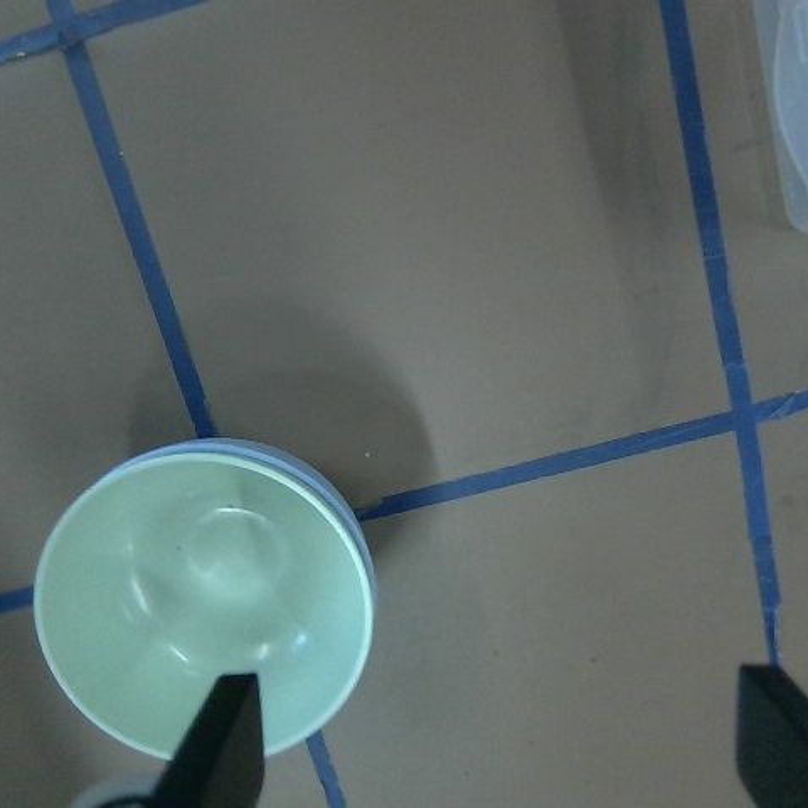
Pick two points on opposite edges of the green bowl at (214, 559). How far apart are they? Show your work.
Real size ≈ 13.6 cm
Edges: (34, 603), (374, 593)
Apparent size = √((374 − 34)² + (603 − 593)²) = 340 px
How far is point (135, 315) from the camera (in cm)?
35.4
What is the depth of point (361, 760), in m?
0.417
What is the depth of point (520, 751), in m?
0.414
